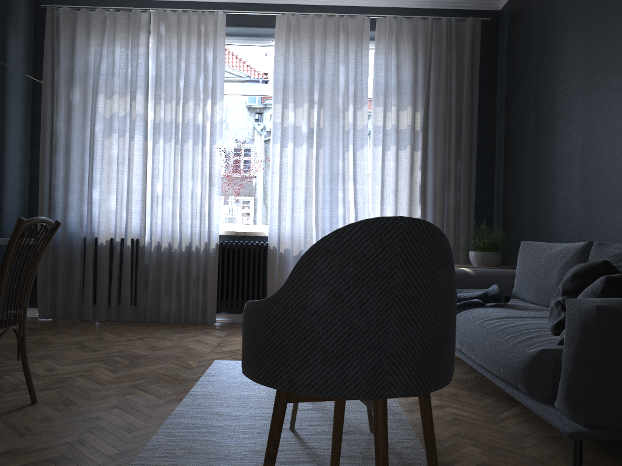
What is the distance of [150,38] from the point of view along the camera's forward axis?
5.15 m

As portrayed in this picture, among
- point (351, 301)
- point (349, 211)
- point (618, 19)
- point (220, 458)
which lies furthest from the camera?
point (349, 211)

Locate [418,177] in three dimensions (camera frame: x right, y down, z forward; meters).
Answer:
(0.95, -0.57, 4.74)

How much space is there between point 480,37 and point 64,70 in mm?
3774

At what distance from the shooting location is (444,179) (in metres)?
4.74

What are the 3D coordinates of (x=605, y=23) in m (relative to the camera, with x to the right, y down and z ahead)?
(1.73, -1.28, 3.16)

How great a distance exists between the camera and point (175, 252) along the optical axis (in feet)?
15.5

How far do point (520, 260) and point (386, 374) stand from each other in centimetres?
233

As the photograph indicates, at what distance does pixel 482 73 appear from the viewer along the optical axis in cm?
497

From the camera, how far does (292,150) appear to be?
188 inches

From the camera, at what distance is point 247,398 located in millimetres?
2521

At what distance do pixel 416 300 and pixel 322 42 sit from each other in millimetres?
3908

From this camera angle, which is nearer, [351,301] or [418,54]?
[351,301]

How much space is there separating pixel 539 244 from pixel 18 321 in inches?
112

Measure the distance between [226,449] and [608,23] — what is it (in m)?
3.10

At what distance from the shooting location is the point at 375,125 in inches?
188

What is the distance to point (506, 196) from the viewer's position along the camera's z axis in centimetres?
468

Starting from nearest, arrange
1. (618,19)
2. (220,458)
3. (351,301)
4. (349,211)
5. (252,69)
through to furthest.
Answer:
(351,301), (220,458), (618,19), (349,211), (252,69)

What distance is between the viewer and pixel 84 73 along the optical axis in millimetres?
4770

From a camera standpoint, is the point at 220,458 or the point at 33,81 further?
the point at 33,81

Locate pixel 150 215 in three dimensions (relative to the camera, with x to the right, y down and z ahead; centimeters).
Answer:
(-141, -23, 473)

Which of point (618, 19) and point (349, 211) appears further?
point (349, 211)

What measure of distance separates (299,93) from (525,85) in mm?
1868
